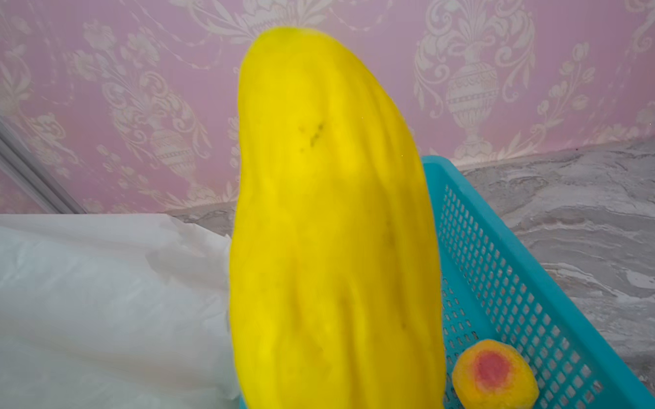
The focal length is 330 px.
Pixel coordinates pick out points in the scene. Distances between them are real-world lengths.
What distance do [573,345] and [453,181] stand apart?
21.2 centimetres

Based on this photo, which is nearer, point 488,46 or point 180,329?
point 180,329

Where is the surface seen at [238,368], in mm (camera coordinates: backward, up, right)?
(-71, -33, -19)

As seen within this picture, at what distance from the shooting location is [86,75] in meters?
0.653

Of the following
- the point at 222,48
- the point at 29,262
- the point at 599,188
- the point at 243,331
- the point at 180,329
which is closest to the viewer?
the point at 243,331

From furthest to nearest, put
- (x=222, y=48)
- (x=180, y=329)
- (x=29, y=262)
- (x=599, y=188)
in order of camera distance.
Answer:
(x=222, y=48) → (x=599, y=188) → (x=180, y=329) → (x=29, y=262)

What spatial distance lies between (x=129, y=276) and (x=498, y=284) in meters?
0.341

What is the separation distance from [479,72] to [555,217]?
0.786ft

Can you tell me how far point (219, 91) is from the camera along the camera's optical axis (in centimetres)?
62.3

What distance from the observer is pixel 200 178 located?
744 mm

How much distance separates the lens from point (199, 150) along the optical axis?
0.704m

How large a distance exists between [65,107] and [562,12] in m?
0.859

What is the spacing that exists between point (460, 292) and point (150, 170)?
67.0 cm

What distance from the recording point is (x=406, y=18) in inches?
19.54

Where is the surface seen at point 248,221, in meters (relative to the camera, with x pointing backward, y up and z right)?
(-0.075, -0.004, -0.017)

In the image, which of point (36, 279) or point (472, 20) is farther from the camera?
point (472, 20)

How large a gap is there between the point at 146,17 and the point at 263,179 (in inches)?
24.59

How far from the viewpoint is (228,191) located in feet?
2.469

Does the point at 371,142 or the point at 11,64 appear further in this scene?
the point at 11,64

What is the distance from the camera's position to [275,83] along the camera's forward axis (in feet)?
0.264

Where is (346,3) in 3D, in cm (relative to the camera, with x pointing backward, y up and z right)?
(-50.3, 27.0, 3.2)

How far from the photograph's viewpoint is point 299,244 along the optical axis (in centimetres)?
6.8

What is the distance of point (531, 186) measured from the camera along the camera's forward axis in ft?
1.605
